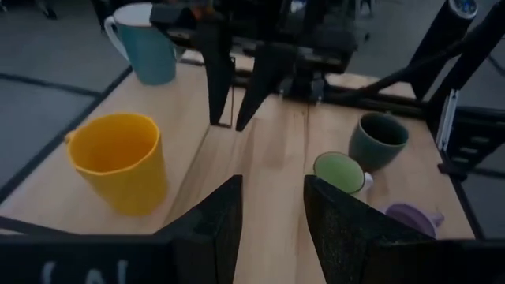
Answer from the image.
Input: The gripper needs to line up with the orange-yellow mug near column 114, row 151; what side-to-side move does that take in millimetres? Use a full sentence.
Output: Taken left-right from the claw, the orange-yellow mug near column 114, row 151 is located 177 mm to the left.
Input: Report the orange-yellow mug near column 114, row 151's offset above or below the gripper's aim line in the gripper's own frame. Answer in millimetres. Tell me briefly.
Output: Move the gripper 55 mm down.
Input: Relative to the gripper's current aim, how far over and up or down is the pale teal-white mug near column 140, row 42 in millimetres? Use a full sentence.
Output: Getting the TCP in line with the pale teal-white mug near column 140, row 42 takes 197 mm to the left and 70 mm up.
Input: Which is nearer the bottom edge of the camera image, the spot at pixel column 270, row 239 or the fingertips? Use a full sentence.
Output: The spot at pixel column 270, row 239 is nearer the bottom of the camera image than the fingertips.
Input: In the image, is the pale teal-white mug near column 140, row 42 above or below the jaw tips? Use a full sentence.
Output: The pale teal-white mug near column 140, row 42 appears above the jaw tips in the image.
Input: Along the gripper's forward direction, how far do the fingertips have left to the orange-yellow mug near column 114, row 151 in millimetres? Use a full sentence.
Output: Measured along the approach axis, the fingertips are short of the orange-yellow mug near column 114, row 151 by 185 mm.
